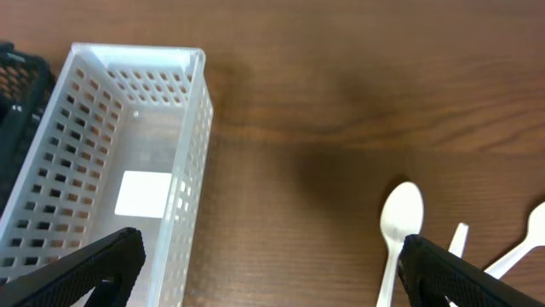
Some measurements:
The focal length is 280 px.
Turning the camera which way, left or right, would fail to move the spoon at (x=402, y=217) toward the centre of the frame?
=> left
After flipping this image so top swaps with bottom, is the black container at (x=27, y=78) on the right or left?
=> left
